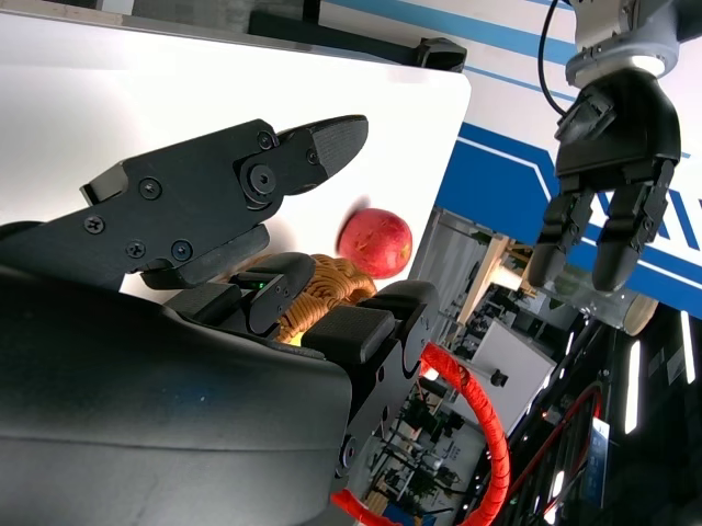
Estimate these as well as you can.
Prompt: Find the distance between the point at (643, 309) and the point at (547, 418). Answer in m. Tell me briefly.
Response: Between the point at (643, 309) and the point at (547, 418), the distance is 3.47 metres.

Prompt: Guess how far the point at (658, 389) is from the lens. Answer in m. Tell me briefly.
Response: The camera sees the point at (658, 389) at a depth of 3.72 metres.

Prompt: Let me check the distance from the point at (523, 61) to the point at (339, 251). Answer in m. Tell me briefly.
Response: The point at (523, 61) and the point at (339, 251) are 1.09 metres apart.

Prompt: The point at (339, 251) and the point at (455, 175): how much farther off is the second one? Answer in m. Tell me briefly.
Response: The extra depth of the point at (455, 175) over the point at (339, 251) is 1.11 metres.

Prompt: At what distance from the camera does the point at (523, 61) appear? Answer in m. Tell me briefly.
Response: From the lens, the point at (523, 61) is about 1.24 metres away.

